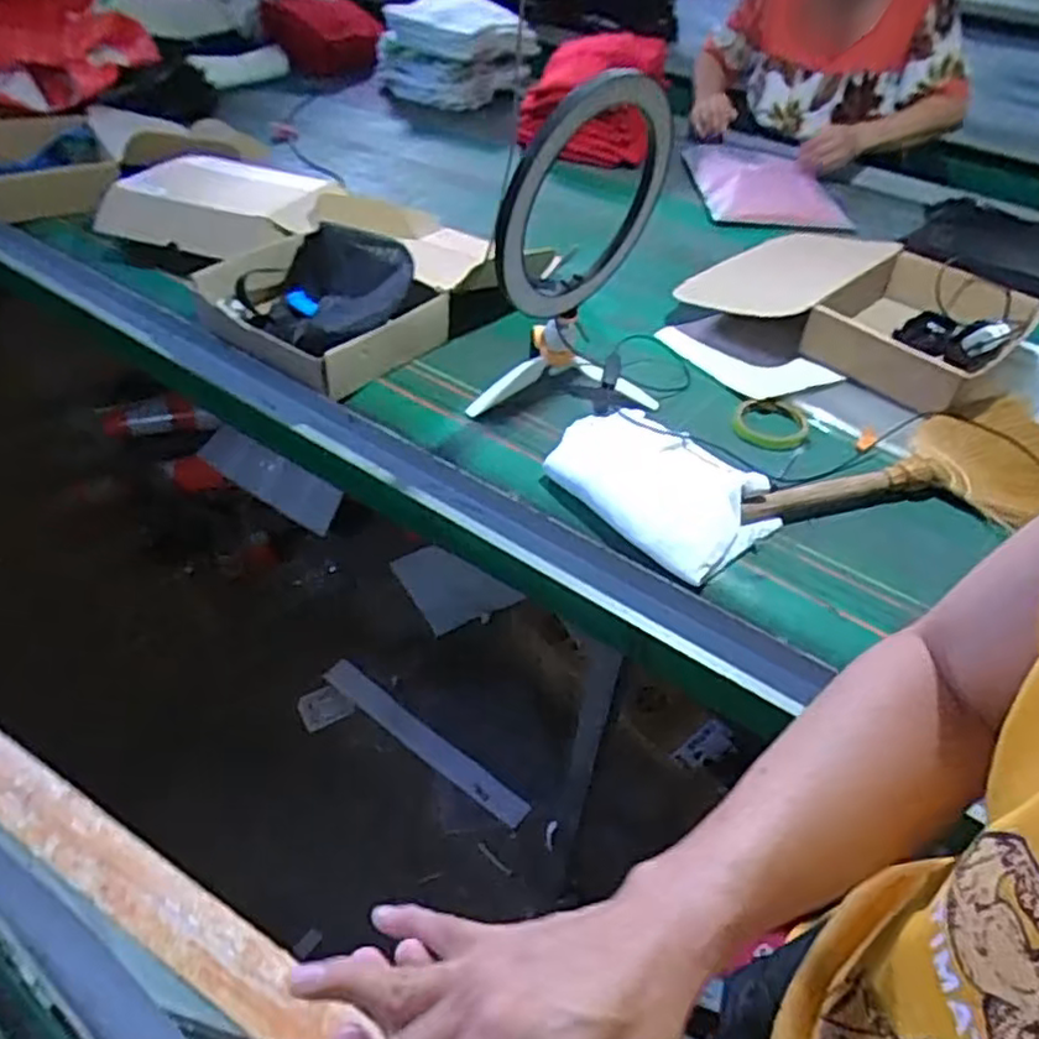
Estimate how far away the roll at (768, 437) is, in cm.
94.8
